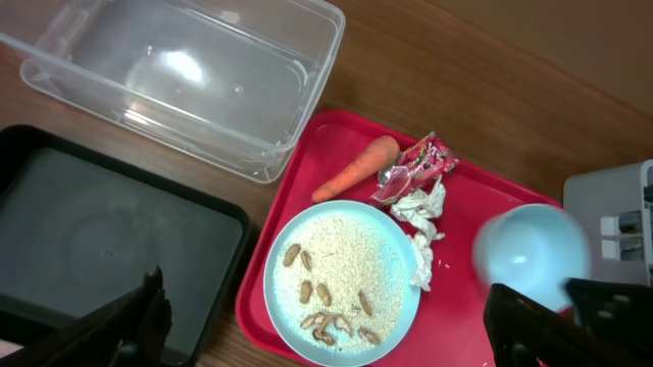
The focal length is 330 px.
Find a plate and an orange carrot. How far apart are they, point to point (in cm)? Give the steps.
Plate: at (330, 208), depth ≈ 39.9 cm
Orange carrot: at (380, 154), depth ≈ 41.2 cm
Offset in the image plane ≈ 9.1 cm
Depth offset = 41.2 - 39.9 = 1.3 cm
Total distance = √(offset in the image plane² + depth offset²) = √(9.1² + 1.3²) = 9.2 cm
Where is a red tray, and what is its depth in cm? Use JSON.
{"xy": [445, 341], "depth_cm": 40.4}
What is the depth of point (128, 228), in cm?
36.2
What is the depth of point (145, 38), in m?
0.422
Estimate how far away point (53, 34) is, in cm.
39.6
